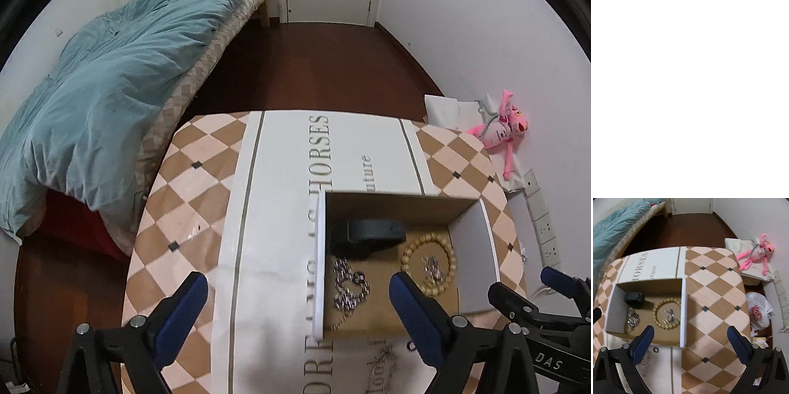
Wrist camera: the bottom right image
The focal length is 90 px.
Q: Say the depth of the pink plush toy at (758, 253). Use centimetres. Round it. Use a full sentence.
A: From the lens, the pink plush toy at (758, 253) is about 50 cm away.
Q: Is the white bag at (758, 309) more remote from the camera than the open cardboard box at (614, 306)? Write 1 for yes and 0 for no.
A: 1
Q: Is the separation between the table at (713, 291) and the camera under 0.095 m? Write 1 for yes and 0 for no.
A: 0
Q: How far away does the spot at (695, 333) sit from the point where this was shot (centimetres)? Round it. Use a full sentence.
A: The depth of the spot at (695, 333) is 19 cm.
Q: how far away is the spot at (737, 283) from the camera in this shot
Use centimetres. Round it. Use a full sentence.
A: The camera sees the spot at (737, 283) at a depth of 24 cm.
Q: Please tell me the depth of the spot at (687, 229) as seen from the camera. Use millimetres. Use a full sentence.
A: The spot at (687, 229) sits 1133 mm from the camera.
